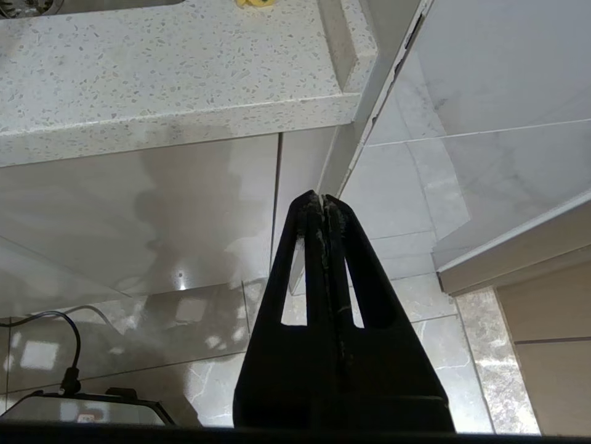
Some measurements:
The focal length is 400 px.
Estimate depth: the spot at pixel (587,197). 564 mm
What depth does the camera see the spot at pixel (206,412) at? 853 mm
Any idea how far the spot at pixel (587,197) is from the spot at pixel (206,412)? 808 mm
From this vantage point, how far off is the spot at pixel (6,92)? 265 mm
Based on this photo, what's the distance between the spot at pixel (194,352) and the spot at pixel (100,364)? 212 mm
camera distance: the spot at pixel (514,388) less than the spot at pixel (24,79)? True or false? false
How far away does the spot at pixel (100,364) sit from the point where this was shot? 871 mm
